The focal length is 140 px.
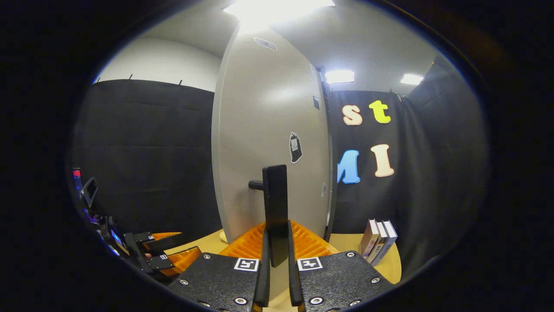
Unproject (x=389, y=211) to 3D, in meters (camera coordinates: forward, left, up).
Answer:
(0.264, -0.308, -0.164)

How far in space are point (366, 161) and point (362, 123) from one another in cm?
12.8

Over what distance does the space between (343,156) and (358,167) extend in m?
0.057

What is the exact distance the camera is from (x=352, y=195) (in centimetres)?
32.8

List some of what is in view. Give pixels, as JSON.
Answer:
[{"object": "dark handle", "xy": [275, 208]}]

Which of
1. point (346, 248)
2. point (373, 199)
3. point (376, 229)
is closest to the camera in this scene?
point (376, 229)

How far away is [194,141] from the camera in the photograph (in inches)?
27.18

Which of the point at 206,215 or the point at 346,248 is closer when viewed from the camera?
the point at 346,248

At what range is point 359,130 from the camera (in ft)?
1.137

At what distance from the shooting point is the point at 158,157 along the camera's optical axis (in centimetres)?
53.3

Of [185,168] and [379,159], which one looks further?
[185,168]

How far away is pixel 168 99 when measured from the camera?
0.533 metres

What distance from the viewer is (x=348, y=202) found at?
33.1 cm

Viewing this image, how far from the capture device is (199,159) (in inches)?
28.14

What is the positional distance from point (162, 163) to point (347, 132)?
0.850 metres

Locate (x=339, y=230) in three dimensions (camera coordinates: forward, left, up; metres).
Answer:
(0.327, -0.182, -0.238)

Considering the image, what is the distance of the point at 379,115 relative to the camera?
328mm

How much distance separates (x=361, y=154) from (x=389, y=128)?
14.0 centimetres
